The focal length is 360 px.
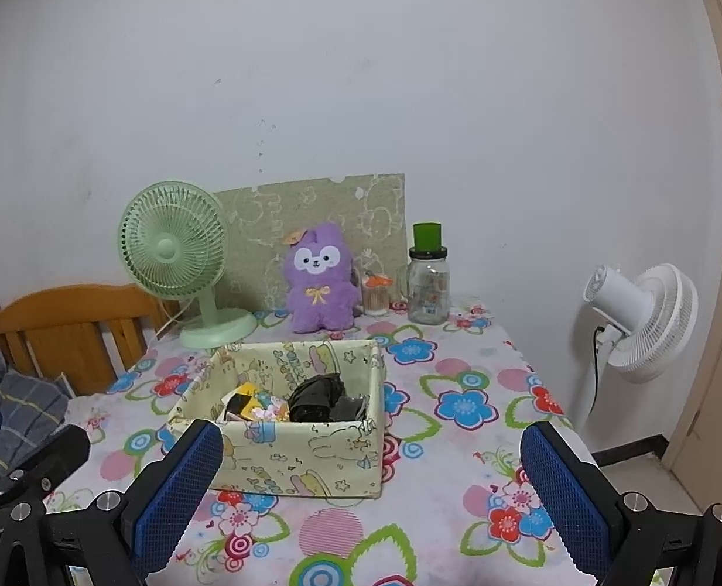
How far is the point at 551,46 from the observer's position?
0.604m

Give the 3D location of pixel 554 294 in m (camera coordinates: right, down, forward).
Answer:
(0.473, -0.004, 0.794)

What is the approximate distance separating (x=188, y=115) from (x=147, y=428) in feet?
2.111

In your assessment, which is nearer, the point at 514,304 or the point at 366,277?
the point at 366,277

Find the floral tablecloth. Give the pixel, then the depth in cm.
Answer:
(373, 552), 24.1 cm

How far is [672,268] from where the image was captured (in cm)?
56.6

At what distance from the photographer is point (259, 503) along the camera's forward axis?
29.8cm

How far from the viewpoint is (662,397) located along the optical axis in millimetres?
905

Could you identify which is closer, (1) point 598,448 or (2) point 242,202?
(2) point 242,202

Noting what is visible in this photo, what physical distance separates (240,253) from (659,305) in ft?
3.033

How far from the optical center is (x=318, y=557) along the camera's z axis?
239mm

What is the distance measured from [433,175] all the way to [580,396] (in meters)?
0.754

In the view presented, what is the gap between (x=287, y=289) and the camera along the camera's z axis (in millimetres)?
801

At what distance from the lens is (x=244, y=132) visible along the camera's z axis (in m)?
0.690

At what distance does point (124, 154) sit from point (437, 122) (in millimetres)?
725

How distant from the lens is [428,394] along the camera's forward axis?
0.455 meters

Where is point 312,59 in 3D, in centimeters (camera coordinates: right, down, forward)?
(-10.3, -49.3, 63.8)

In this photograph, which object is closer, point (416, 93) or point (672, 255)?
point (416, 93)
